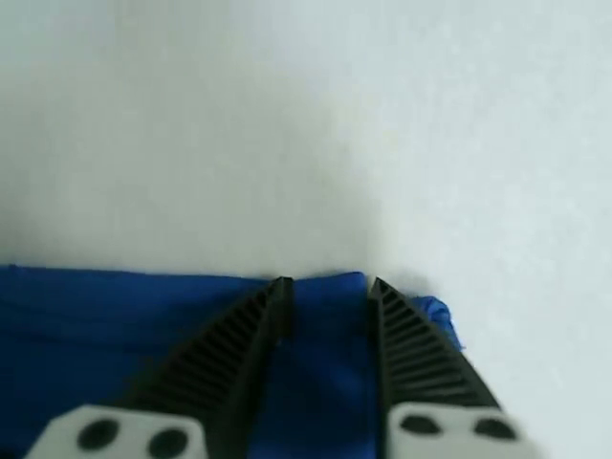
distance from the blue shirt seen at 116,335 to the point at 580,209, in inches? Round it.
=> Around 6 in.
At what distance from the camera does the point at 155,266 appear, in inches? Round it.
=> Around 5 in.
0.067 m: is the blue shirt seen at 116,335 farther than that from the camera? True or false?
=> True.
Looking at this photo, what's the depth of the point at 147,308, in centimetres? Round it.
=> Around 13 cm.
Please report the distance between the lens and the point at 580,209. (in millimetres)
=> Around 127 mm.
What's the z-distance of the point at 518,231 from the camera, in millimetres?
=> Around 128 mm.
